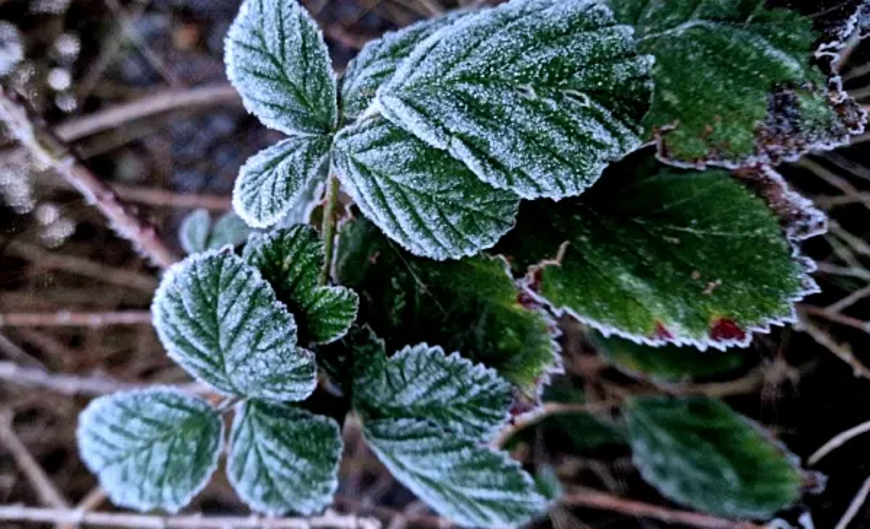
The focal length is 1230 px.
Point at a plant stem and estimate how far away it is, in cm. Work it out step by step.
Pixel: (329, 228)
Edges: (325, 283), (334, 176)
Size in the image = sqrt((334 - 325)**2 + (283 - 176)**2) = 107 px
Real size ~ 1.9 cm
Depth = focal length * real size / size in the image = 1230 * 1.9 / 107 = 21.8 cm
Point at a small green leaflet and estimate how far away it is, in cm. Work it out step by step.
Pixel: (661, 258)
Edges: (505, 238), (812, 281)
Size in the image = sqrt((812 - 505)**2 + (281 - 238)**2) = 310 px
Real size ~ 5.6 cm
Depth = focal length * real size / size in the image = 1230 * 5.6 / 310 = 22.2 cm
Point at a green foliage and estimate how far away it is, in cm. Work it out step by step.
Pixel: (711, 457)
Edges: (628, 418), (798, 497)
Size in the image = sqrt((798 - 628)**2 + (497 - 418)**2) = 187 px
Real size ~ 4.5 cm
Depth = focal length * real size / size in the image = 1230 * 4.5 / 187 = 29.6 cm
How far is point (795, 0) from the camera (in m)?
0.208
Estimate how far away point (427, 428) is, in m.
0.228
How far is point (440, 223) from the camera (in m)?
0.200
